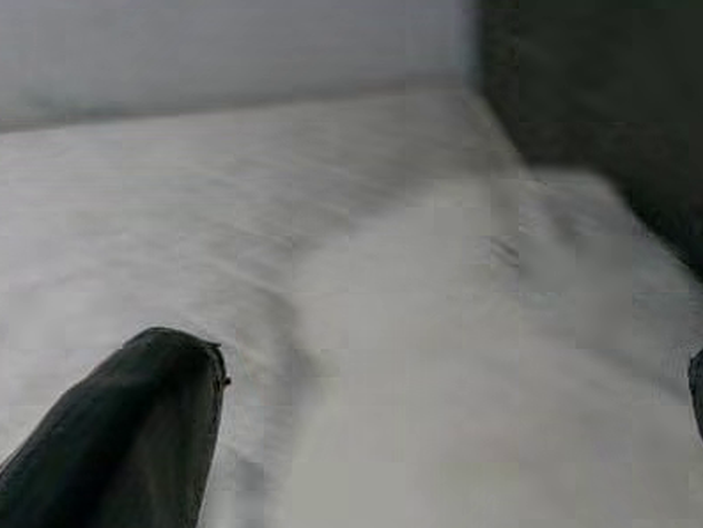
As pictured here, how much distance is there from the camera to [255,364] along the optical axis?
72.1cm

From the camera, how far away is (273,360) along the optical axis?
72.3cm

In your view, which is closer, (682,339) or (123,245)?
(682,339)

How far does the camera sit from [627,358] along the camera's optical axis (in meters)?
0.37

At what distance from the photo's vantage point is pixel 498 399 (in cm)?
37.0

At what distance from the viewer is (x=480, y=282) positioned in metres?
0.46

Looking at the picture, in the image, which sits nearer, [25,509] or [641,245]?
[25,509]

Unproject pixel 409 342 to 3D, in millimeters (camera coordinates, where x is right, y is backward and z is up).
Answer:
(37, -444, -49)

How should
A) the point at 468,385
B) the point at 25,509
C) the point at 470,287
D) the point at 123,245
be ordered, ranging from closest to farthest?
the point at 25,509 → the point at 468,385 → the point at 470,287 → the point at 123,245

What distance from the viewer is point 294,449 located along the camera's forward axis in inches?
17.60

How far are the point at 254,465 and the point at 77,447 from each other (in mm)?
560

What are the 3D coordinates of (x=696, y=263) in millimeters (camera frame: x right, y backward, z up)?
(247, -501, 1)

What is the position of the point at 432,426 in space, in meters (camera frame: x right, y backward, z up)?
(0.044, -0.378, -0.086)

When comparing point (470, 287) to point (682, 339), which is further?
point (470, 287)

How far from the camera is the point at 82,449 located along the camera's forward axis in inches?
2.71

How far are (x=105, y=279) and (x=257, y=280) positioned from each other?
19.6cm

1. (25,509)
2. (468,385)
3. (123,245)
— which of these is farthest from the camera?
(123,245)

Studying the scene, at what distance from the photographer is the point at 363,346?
18.53 inches

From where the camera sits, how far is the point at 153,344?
0.09 metres

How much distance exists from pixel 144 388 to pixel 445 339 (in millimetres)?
360

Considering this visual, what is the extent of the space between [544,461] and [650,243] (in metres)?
0.24

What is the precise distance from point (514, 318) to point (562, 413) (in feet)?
0.28

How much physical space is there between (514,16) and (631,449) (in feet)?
2.53
